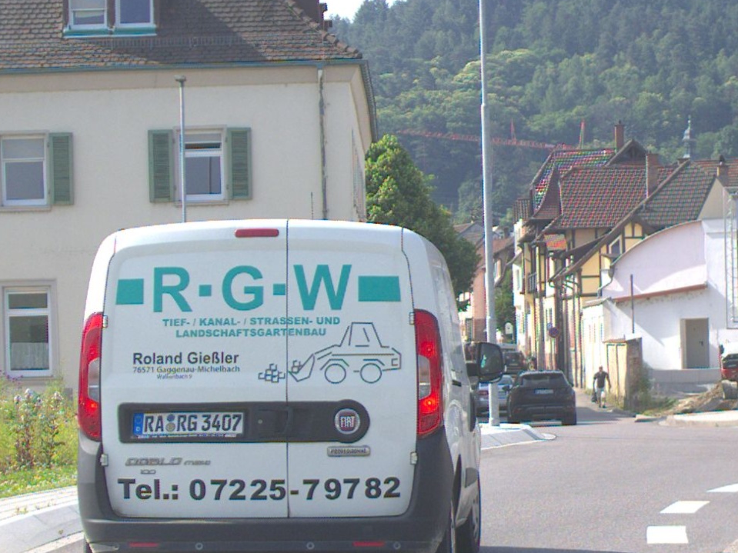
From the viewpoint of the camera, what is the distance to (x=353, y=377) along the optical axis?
459 inches

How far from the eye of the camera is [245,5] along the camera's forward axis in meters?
63.1

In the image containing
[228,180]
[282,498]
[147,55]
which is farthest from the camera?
[228,180]

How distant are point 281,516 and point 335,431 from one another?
1.46 ft

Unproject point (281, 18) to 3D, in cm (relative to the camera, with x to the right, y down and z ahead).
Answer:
(-210, -611, 6303)

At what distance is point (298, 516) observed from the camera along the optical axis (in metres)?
11.6

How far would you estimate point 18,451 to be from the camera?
26576mm

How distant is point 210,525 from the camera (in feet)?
38.2

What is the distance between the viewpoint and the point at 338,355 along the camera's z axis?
38.2 ft

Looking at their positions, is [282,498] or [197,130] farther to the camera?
[197,130]

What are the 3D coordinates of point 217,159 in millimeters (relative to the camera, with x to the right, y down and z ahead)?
(-3928, -3016, 68444)

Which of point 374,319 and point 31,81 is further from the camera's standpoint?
point 31,81

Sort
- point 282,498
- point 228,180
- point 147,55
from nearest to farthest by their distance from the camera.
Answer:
point 282,498 < point 147,55 < point 228,180

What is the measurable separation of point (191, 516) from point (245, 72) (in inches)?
2006

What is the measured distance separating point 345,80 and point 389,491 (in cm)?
5099

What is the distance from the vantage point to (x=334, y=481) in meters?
11.6

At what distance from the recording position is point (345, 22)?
6282 cm

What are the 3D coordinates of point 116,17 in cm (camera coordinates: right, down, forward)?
(-636, -649, 6656)

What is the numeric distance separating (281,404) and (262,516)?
0.50 metres

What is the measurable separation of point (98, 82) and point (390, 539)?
2029 inches

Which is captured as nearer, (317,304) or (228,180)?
(317,304)

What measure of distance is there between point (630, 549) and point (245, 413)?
5.17m

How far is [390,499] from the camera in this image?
1156cm
